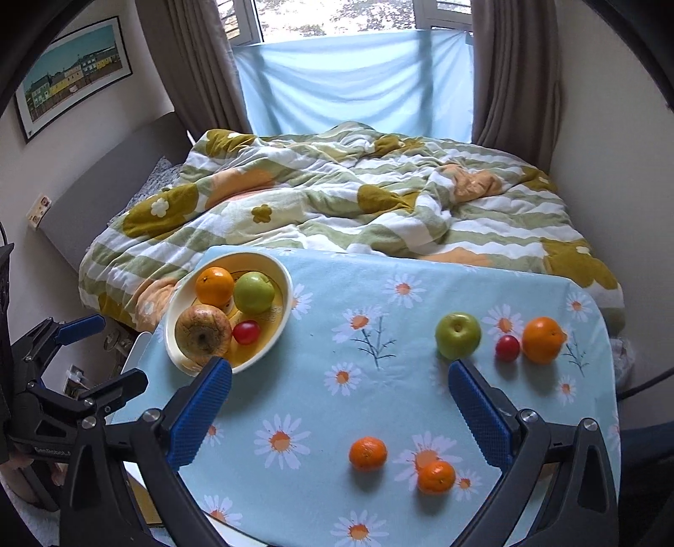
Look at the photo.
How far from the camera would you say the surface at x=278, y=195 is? I'd estimate 77.1 centimetres.
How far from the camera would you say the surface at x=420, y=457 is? I'd estimate 21.0 centimetres.
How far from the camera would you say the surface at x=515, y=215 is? I'd estimate 66.4 centimetres.
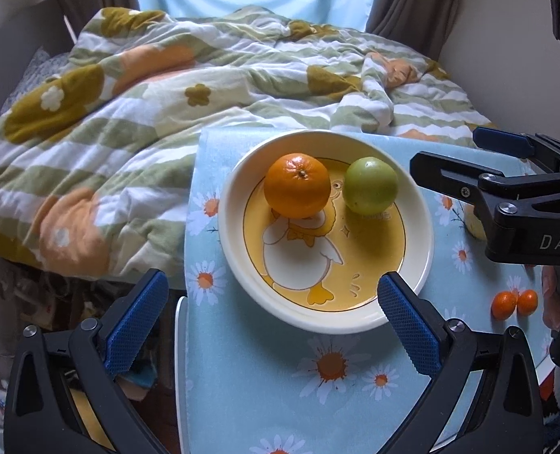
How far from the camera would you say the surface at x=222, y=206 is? I'd estimate 19.9 centimetres.
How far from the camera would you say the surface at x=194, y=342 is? I'd estimate 18.0 centimetres.
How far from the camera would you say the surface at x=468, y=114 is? I'd estimate 64.4 centimetres.
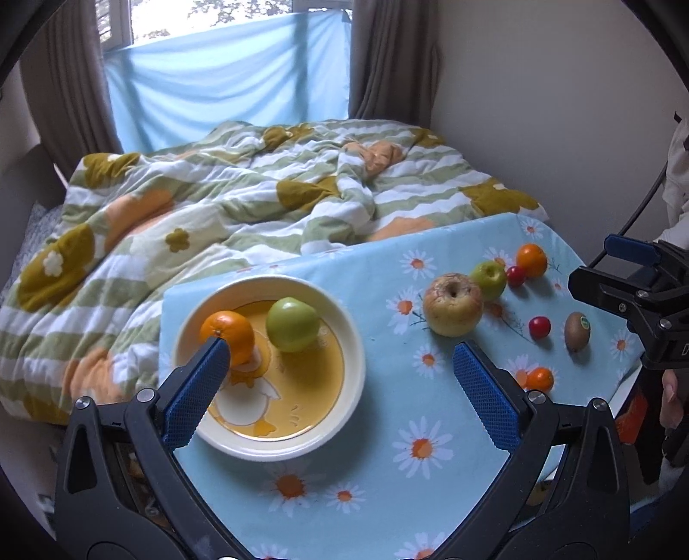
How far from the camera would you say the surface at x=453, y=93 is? I'd estimate 104.0 centimetres.
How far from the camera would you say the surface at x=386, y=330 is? I'd estimate 29.8 centimetres.
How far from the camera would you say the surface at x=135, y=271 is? I'd estimate 50.6 centimetres.
